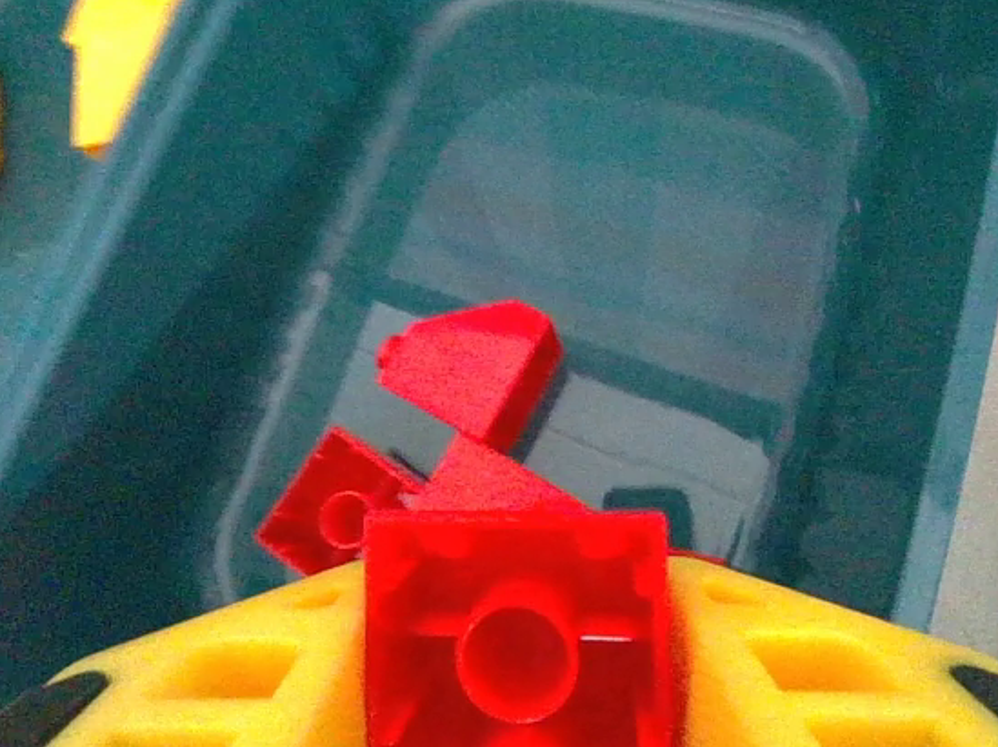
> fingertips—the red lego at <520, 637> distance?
2 centimeters.
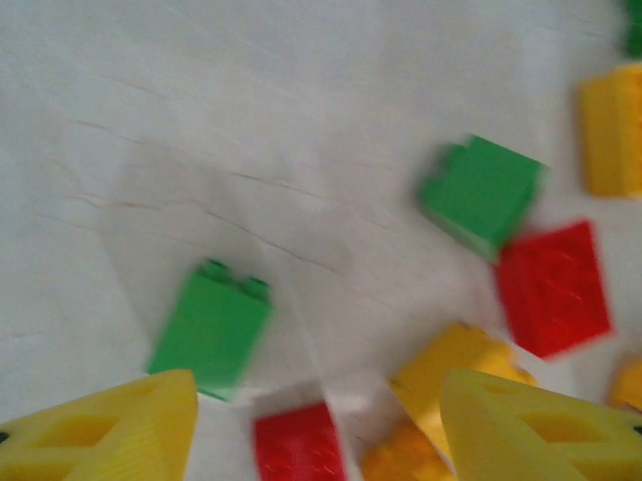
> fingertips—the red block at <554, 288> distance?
11 centimeters.
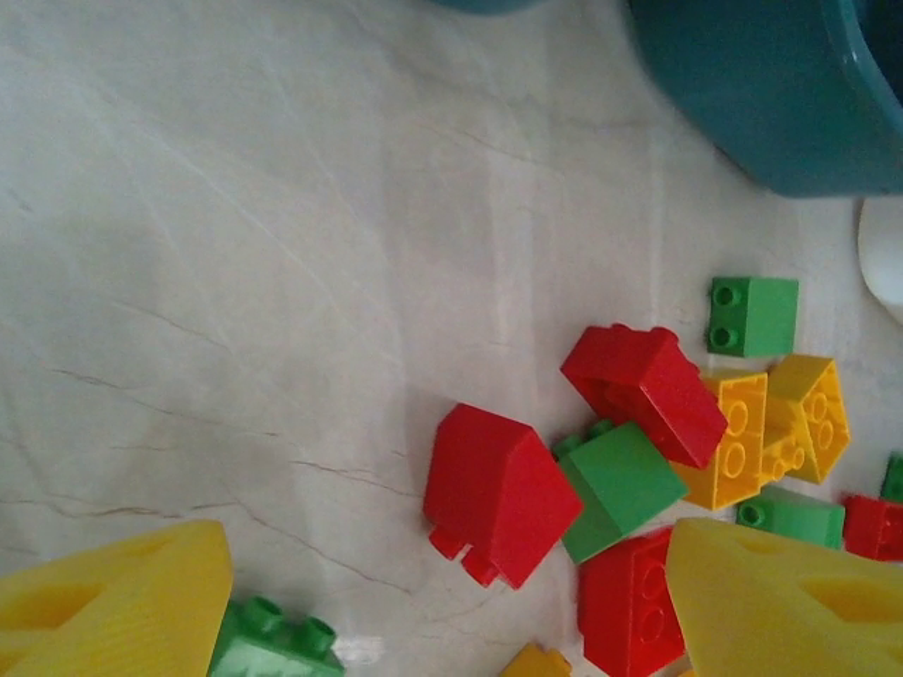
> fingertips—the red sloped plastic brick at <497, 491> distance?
4 centimeters.
